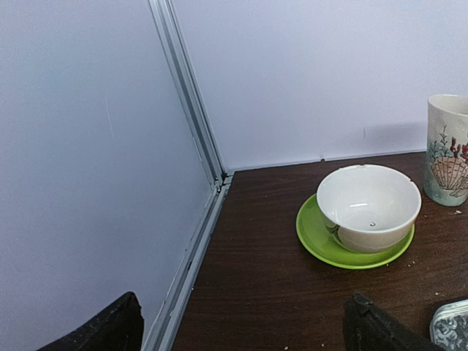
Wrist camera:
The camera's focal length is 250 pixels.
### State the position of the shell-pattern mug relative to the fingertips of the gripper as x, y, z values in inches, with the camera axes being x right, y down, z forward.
[10.7, -2.3, 6.0]

